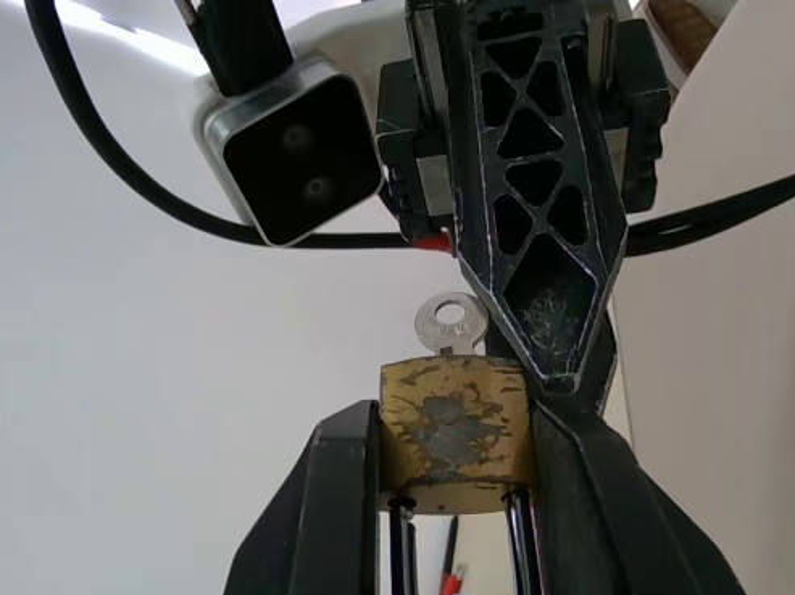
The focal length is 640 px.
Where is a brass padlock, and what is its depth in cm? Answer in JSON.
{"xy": [452, 426], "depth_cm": 9.5}
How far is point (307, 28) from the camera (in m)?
0.16
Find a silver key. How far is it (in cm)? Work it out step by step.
Location: (449, 323)
Edges: (415, 323), (487, 323)
Apparent size = 487 - 415 = 72 px
True size ≈ 1.2 cm
Depth = focal length × true size / apparent size = 640 × 1.2 / 72 = 10.7 cm
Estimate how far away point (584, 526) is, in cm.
7.1
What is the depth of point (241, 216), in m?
0.18
